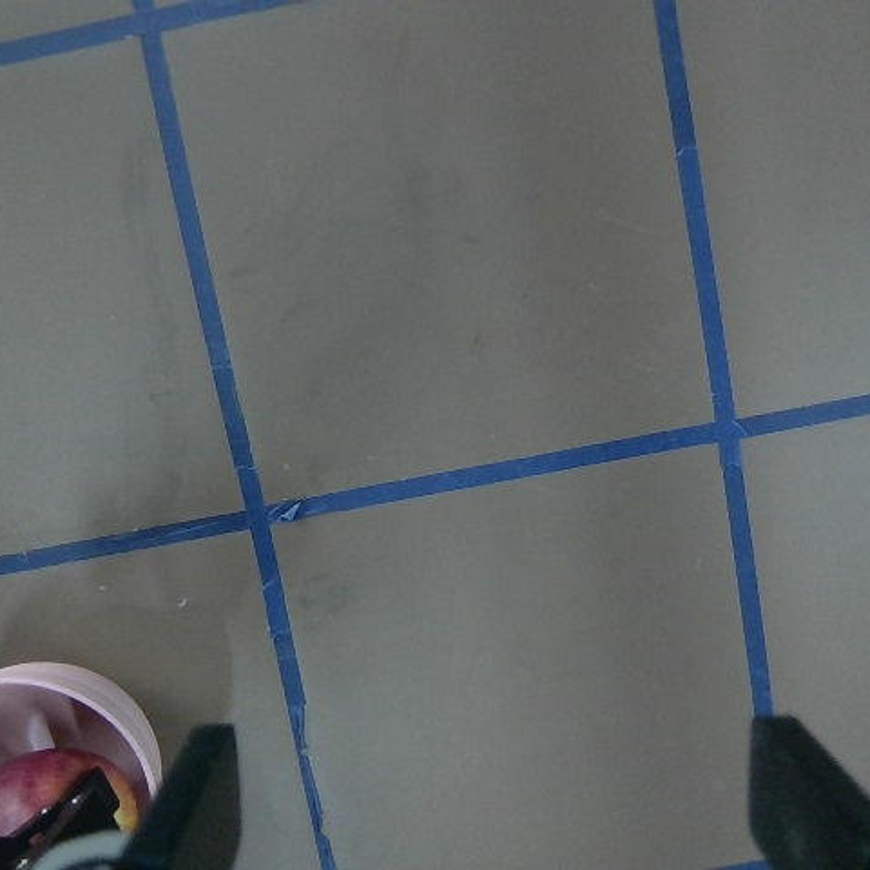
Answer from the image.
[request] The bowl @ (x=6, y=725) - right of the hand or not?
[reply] No.
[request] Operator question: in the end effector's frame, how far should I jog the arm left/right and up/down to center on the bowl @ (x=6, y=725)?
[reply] 8.7 in to the left and 4.4 in down.
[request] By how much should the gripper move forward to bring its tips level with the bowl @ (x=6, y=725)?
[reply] Roughly 9.5 in.
